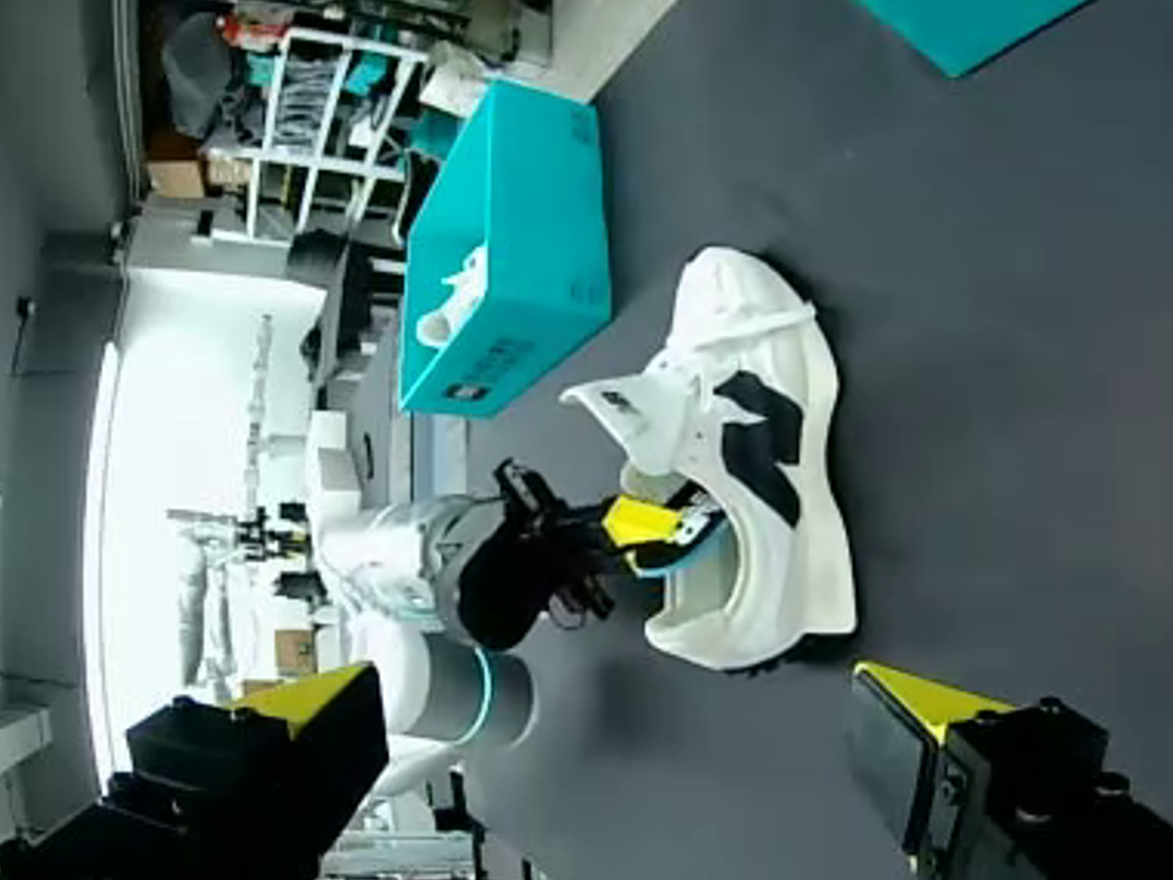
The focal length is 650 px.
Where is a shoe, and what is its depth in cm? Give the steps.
Pixel: (733, 406)
Edge pixels: (626, 493), (827, 423)
Size in the image = √((827 - 626)² + (493 - 423)²) = 213 px
Physical size ≈ 13.5 cm
Distance = focal length · physical size / size in the image = 650 · 13.5 / 213 = 41.2 cm
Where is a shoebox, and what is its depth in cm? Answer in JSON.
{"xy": [520, 189], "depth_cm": 63.5}
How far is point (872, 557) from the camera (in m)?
0.37
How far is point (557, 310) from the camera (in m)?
0.63
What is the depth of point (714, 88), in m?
0.53
